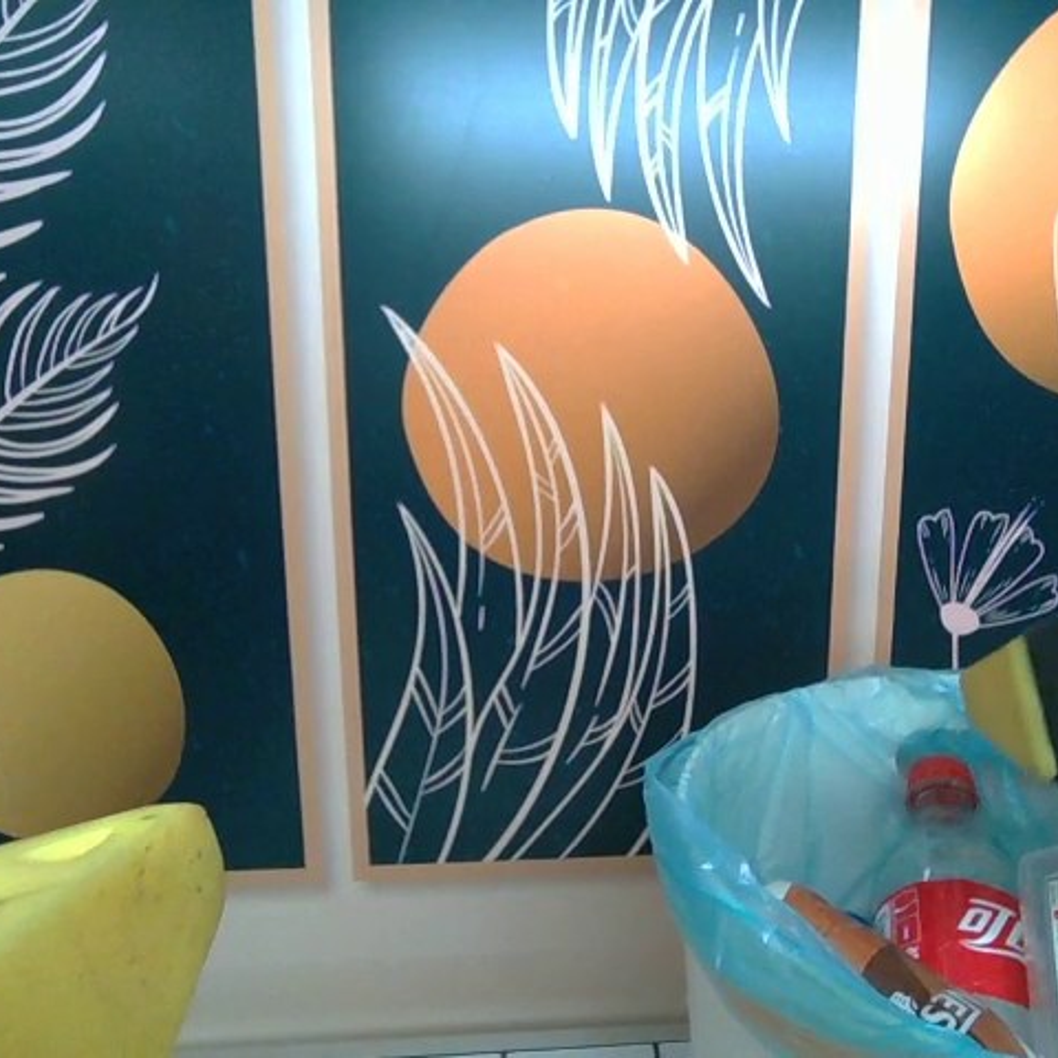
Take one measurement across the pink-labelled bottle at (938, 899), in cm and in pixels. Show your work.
Actual span: about 4.9 cm
Opposite edges: (881, 904), (1013, 894)
Span in the image = sqrt((1013 - 881)^2 + (904 - 894)^2) = 132 px
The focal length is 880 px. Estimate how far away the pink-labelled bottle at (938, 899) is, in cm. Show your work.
Depth = focal length * actual span / span in the image = 880 * 4.9 / 132 = 32.7 cm
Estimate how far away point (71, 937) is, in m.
0.071
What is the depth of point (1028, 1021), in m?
0.287
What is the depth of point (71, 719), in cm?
54.5
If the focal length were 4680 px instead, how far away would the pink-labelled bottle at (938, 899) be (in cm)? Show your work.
Depth = focal length * actual span / span in the image = 4680 * 4.9 / 132 = 173.7 cm
